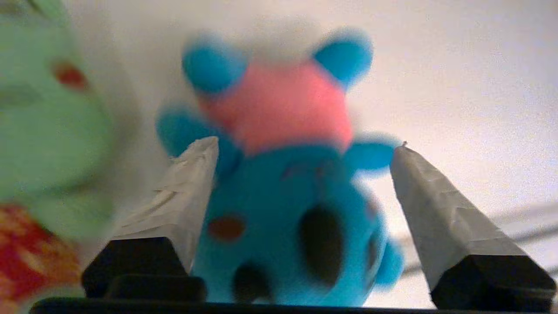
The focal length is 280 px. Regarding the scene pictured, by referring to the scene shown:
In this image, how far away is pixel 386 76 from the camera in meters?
0.305

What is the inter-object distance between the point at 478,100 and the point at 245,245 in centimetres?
35.1

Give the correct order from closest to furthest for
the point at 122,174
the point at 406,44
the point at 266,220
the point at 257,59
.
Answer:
the point at 266,220 < the point at 122,174 < the point at 257,59 < the point at 406,44

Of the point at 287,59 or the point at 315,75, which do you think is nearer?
the point at 315,75

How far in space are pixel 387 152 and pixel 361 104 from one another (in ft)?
0.371

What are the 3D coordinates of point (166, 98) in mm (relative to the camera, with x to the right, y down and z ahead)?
(-89, -49, 223)

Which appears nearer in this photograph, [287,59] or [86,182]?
[86,182]

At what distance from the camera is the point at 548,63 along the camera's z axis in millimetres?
382

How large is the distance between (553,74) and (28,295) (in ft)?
1.929

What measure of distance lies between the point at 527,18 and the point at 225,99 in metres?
0.435

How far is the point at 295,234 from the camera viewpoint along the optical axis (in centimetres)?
13.9

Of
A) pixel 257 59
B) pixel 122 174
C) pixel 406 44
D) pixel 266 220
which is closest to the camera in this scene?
pixel 266 220

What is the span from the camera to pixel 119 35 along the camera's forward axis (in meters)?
0.225

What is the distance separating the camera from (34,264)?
0.135 meters

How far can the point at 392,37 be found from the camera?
31.0 cm

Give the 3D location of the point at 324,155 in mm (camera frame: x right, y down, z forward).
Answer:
(26, -3, 162)

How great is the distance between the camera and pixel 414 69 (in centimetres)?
31.8

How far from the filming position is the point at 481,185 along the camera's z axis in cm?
32.6

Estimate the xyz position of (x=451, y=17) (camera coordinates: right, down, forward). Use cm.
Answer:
(20.5, -17.0, 33.2)

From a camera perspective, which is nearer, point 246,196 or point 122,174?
point 246,196

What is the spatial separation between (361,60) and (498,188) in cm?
27.2

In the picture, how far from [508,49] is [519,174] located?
0.161 metres

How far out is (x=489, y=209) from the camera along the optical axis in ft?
1.075
